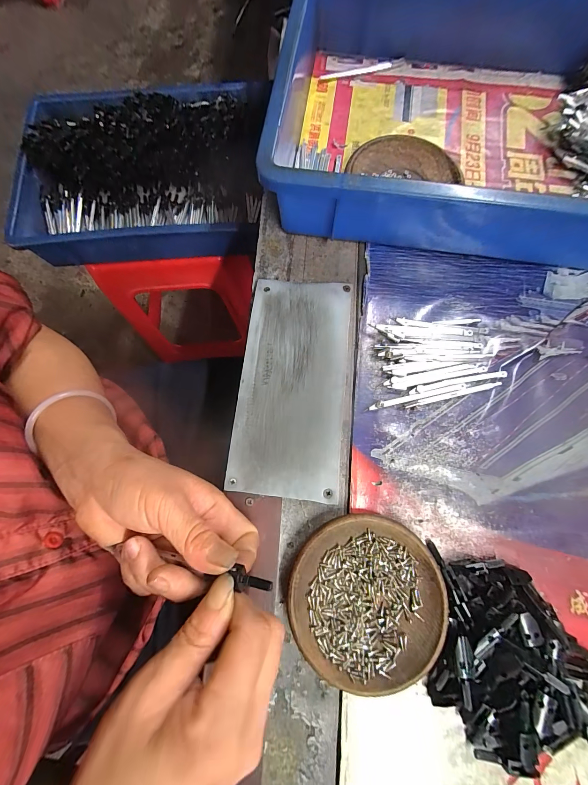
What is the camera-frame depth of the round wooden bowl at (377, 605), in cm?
22.7
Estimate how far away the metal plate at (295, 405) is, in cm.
27.0
